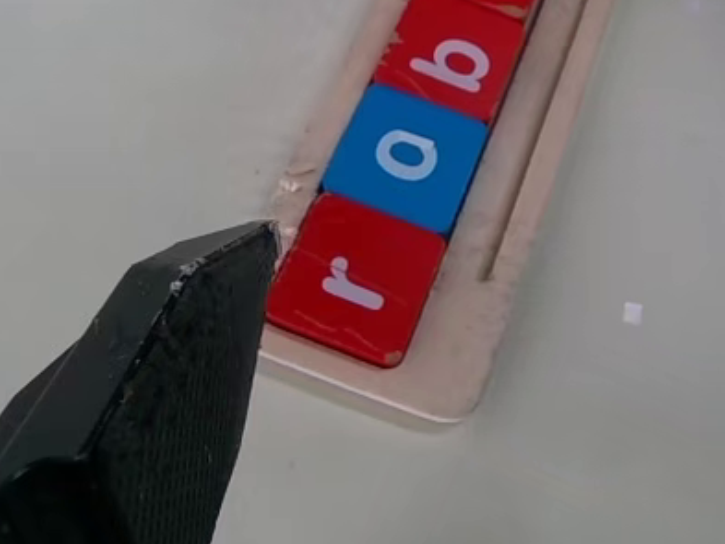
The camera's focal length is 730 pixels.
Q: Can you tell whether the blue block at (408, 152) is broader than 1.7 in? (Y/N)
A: N
